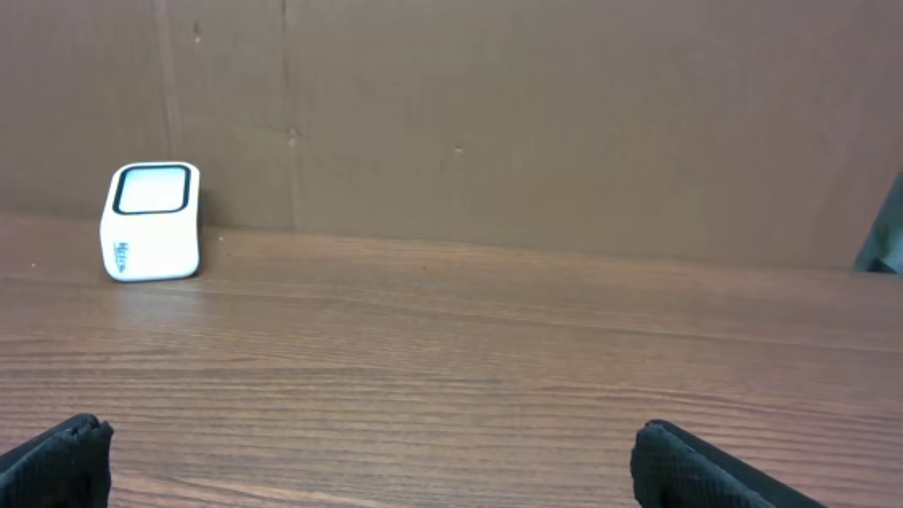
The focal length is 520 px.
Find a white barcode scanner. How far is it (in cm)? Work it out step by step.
Pixel: (151, 209)
Endpoints: (102, 221), (198, 221)
Span in the image = 198 - 102 = 96 px
True span ≈ 9.0 cm
Depth = focal length · true span / span in the image = 520 · 9.0 / 96 = 48.8 cm
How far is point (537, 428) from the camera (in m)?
0.356
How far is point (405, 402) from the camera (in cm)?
37.5
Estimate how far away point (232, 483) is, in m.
0.308
